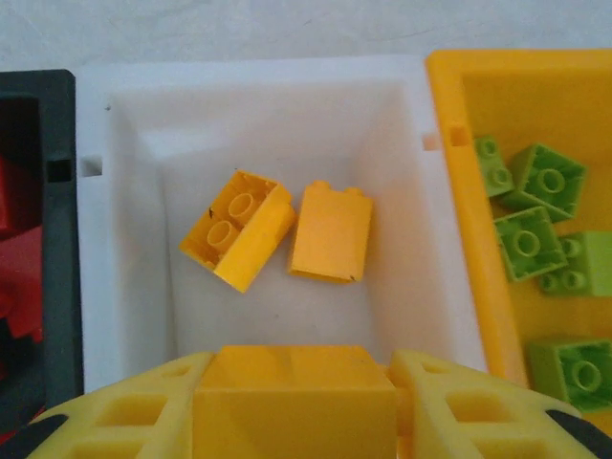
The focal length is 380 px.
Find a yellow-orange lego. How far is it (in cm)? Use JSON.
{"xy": [304, 402], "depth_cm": 7.0}
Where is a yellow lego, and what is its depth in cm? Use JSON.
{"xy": [243, 227], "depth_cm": 16.7}
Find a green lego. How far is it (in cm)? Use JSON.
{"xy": [549, 179], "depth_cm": 19.7}
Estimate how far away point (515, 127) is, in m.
0.180
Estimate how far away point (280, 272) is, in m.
0.192
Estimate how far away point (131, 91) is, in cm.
12.1
